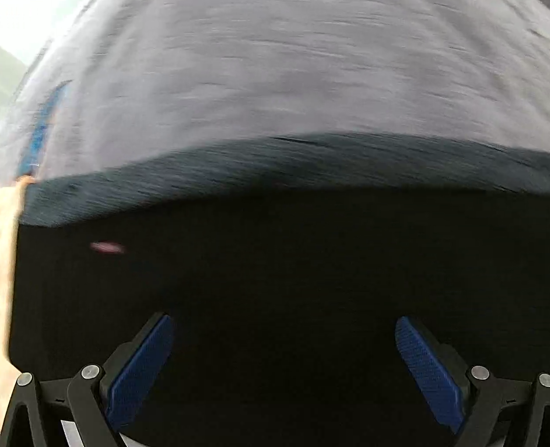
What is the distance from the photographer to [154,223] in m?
0.164

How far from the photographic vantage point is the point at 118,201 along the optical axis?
16.7 centimetres

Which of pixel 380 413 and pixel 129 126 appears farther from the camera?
pixel 129 126

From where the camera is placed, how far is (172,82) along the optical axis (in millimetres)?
171

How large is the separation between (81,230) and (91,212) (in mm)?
18

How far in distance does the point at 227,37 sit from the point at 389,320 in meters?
0.229

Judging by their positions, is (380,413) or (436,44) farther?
(436,44)

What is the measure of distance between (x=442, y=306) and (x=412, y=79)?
14.5 centimetres

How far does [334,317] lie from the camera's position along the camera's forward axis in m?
0.129

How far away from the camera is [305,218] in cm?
14.8

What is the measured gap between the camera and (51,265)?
170 millimetres

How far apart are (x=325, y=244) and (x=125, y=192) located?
0.135 meters

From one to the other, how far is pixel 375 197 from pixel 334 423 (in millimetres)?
126

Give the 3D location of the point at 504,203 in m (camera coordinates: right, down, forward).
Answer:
(0.148, -0.015, 0.127)

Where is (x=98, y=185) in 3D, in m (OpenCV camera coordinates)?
(-0.128, -0.029, 0.164)

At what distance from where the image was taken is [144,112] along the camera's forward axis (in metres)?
0.167

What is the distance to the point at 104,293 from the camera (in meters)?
0.155

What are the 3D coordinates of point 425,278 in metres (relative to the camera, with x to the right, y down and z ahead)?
(0.080, 0.029, 0.125)

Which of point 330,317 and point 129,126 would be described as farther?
point 129,126

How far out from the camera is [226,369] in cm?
12.9

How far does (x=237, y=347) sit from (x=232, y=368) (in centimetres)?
1.2
